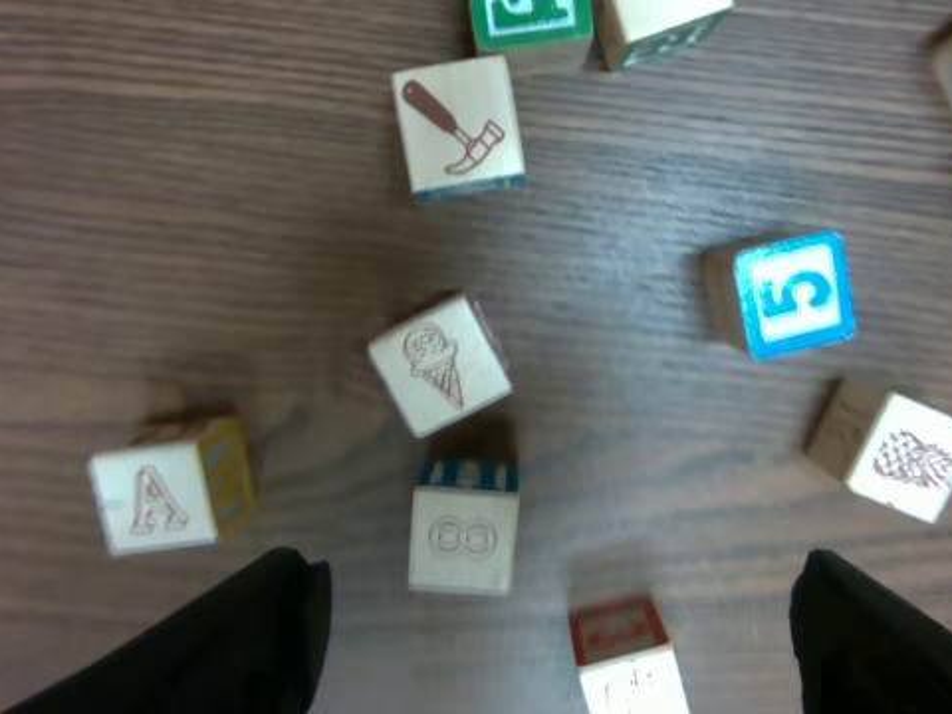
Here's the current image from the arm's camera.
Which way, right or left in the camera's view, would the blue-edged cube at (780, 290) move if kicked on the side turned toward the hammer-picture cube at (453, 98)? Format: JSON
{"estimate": "right"}
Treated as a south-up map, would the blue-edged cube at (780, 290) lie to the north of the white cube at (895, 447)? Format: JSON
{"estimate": "no"}
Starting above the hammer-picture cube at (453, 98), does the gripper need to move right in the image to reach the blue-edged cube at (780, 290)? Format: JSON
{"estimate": "yes"}
